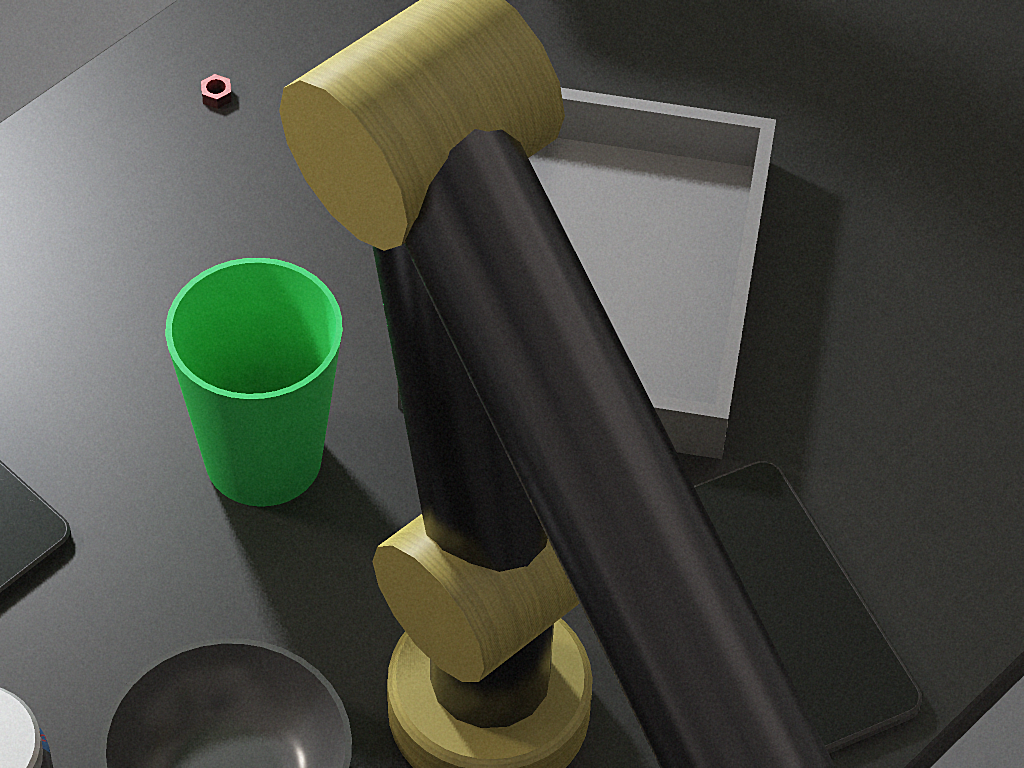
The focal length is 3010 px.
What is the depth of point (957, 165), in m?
1.661
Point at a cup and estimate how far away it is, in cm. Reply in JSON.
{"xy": [257, 352], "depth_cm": 151.5}
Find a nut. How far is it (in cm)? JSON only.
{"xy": [213, 85], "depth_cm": 167.6}
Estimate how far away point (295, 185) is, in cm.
164.0
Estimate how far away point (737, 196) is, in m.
1.640
